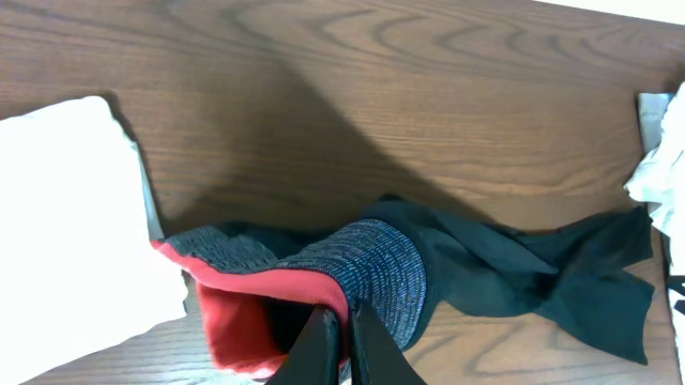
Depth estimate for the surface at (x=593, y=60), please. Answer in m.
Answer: 0.629 m
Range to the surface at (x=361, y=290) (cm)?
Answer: 9.7 cm
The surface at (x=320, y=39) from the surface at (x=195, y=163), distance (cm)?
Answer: 23.9 cm
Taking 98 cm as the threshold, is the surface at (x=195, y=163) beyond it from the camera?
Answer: nope
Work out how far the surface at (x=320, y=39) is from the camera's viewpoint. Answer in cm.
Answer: 48.0 cm
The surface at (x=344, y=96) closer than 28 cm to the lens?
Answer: nope
